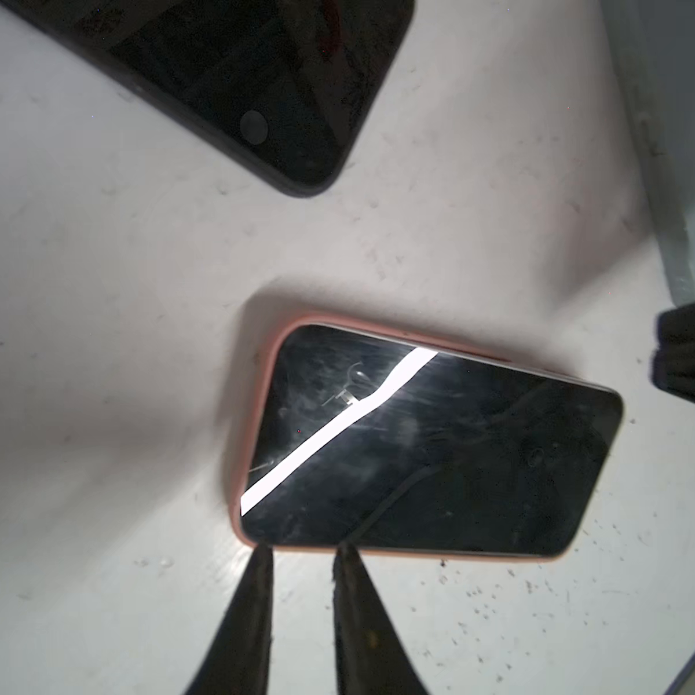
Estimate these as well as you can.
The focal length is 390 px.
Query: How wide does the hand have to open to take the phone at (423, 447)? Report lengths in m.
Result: about 0.073 meters
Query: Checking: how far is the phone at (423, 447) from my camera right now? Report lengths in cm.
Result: about 14.0 centimeters
